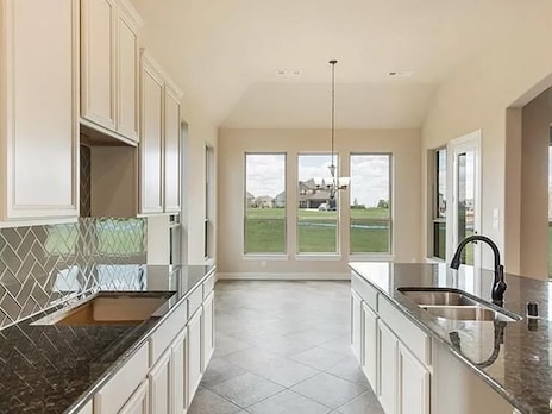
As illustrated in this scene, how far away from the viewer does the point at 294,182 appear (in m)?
8.41

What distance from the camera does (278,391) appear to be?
11.0ft

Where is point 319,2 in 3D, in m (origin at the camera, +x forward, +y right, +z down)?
(4.21, 0.43, -2.01)

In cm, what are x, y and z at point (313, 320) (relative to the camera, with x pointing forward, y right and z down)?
(548, 48, 145)

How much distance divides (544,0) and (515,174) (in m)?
1.78

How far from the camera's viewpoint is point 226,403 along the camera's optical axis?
315 centimetres

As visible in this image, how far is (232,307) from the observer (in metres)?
6.15

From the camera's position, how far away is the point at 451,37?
503cm

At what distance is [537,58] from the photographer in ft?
13.8

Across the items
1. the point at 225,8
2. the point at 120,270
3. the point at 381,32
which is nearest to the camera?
the point at 120,270

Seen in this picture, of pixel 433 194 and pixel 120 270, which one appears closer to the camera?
pixel 120 270

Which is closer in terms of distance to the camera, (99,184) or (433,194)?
(99,184)

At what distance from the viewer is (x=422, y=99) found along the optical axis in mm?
7413

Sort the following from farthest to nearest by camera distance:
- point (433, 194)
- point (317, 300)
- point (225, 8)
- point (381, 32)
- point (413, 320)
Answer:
point (433, 194) → point (317, 300) → point (381, 32) → point (225, 8) → point (413, 320)

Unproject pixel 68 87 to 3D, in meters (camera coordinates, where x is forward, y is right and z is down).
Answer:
(1.71, -0.83, -0.48)

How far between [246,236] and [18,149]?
23.6ft

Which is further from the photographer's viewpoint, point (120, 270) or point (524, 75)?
point (524, 75)

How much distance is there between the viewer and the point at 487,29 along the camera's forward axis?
15.5 feet

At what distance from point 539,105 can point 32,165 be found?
5.60 m

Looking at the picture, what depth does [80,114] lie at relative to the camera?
5.93ft

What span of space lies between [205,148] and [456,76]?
409 cm

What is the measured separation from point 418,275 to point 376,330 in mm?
604

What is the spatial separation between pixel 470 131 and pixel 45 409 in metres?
5.88
